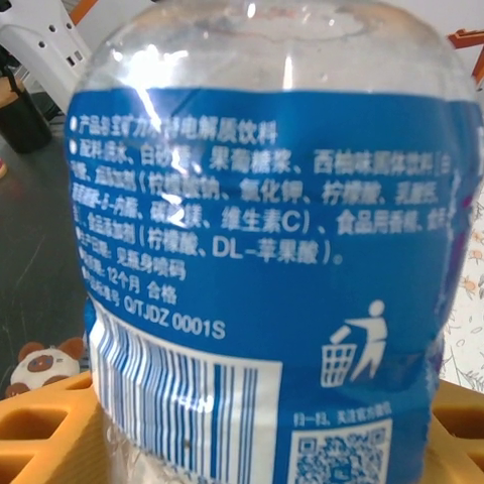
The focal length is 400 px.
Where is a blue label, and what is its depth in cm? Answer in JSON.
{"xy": [271, 237], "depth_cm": 5.0}
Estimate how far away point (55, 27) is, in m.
0.357
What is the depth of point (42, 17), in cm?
34.8
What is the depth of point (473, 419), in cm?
7.0
